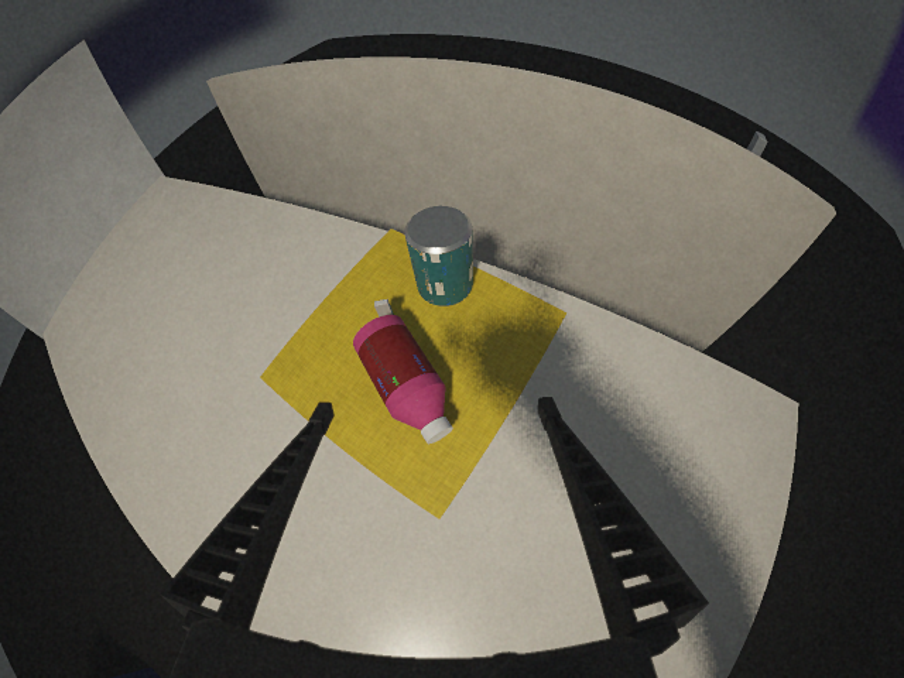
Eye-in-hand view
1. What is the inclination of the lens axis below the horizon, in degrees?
63
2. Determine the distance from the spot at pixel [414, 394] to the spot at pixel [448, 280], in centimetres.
14.0
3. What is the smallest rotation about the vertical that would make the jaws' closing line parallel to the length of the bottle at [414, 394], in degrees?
59
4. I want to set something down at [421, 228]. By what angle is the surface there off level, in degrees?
0
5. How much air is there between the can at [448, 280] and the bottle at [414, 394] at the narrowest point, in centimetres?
4.9
